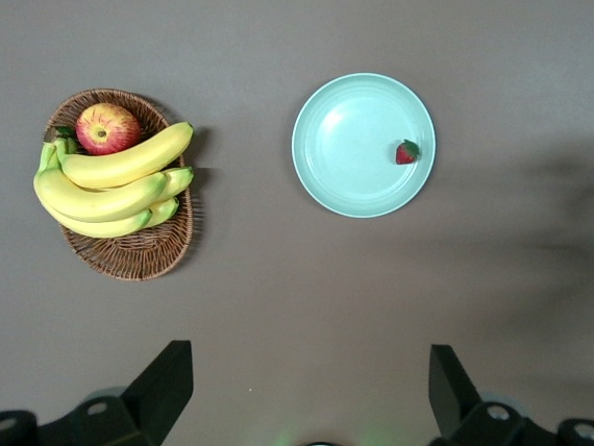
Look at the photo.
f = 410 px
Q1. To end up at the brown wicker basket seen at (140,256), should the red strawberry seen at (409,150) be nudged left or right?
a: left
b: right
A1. a

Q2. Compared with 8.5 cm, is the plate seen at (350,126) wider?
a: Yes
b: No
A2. a

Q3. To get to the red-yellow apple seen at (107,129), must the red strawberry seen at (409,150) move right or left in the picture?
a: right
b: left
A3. b

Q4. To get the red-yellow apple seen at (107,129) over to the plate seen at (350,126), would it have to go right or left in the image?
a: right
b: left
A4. a

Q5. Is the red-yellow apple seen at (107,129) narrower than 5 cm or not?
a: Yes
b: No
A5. b

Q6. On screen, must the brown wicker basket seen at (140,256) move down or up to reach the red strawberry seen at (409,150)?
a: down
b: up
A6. b

